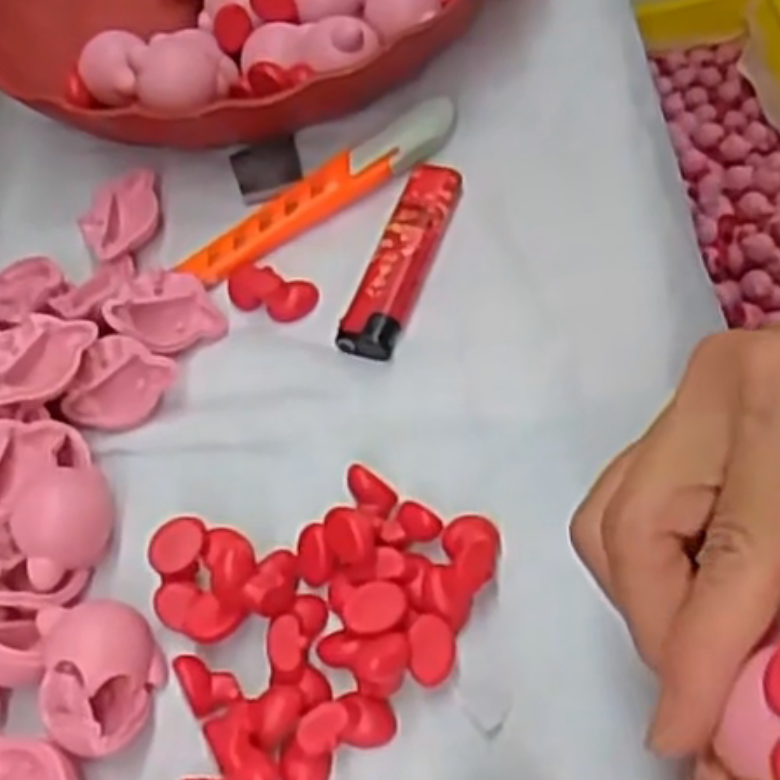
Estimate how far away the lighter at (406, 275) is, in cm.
38.5
